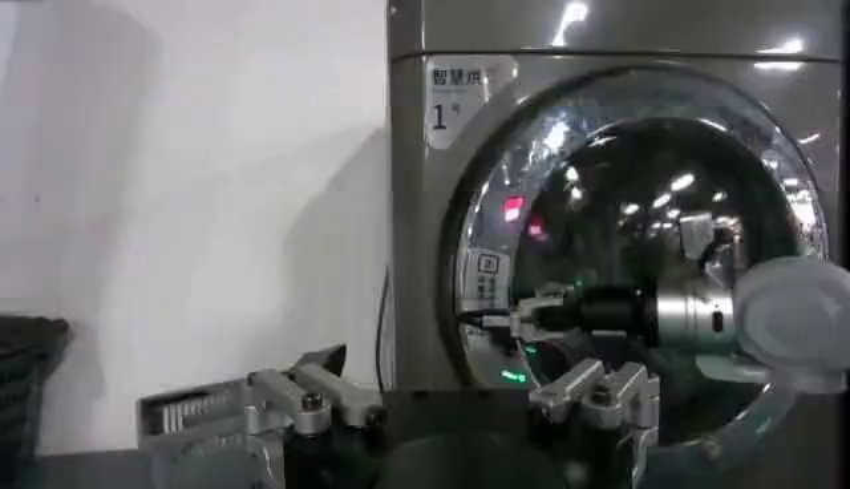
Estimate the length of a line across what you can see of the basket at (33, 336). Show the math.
True size ≈ 36.8 cm
Edges: (34, 318), (34, 455)
Size in the image = 455 - 318 = 137 px
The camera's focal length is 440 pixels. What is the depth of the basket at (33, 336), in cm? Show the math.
Depth = focal length · true size / size in the image = 440 · 36.8 / 137 = 118.2 cm
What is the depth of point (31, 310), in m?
1.240
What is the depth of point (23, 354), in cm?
111.9
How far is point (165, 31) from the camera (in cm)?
124.9
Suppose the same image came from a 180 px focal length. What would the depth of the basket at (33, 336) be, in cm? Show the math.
Depth = focal length · true size / size in the image = 180 · 36.8 / 137 = 48.4 cm
